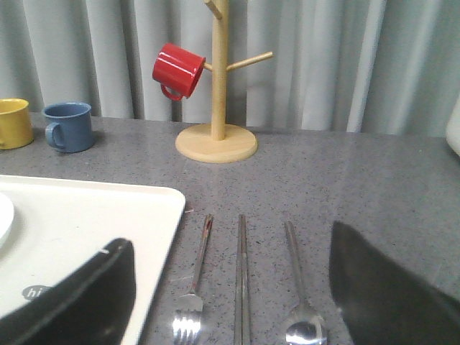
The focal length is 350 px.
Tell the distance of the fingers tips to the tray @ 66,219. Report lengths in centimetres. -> 38.0
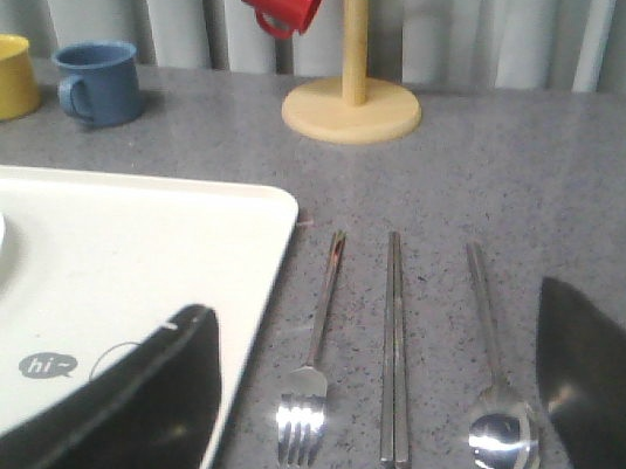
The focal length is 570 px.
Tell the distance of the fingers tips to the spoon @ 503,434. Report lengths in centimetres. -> 21.7
